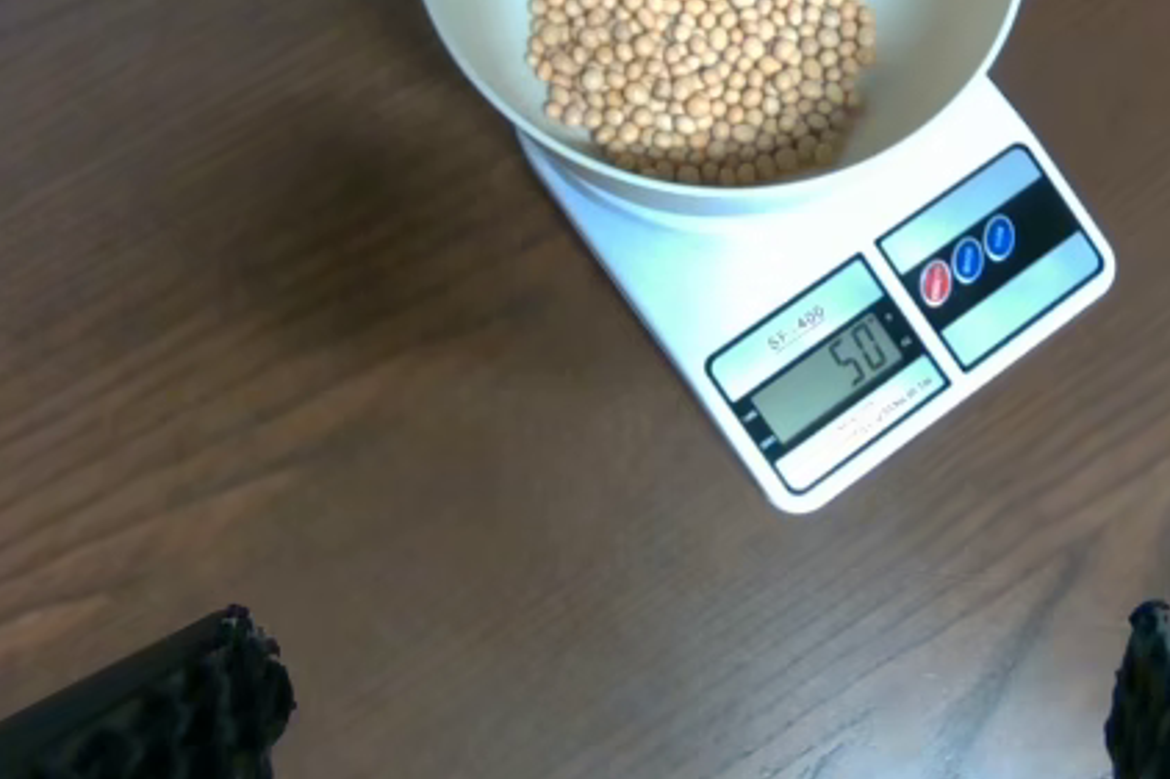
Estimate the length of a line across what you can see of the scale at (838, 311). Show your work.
Physical size ≈ 15.1 cm
Opposite edges: (654, 334), (997, 88)
Apparent size = √((997 - 654)² + (334 - 88)²) = 422 px
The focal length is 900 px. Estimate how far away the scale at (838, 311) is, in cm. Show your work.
Distance from the camera = focal length × physical size / apparent size = 900 × 15.1 / 422 = 32.2 cm
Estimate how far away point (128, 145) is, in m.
0.32
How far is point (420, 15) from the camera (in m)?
0.34
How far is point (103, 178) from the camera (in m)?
0.32
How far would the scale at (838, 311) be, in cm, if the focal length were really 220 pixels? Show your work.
Distance from the camera = focal length × physical size / apparent size = 220 × 15.1 / 422 = 7.9 cm
